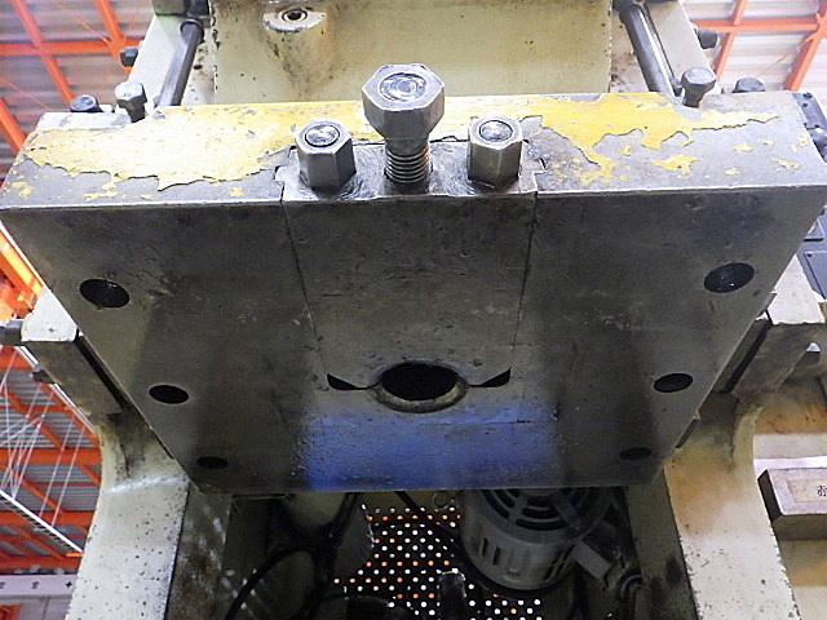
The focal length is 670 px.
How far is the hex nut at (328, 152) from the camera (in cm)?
31.8
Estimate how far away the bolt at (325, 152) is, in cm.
31.8
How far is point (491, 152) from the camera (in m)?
0.305
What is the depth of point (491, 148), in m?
0.305
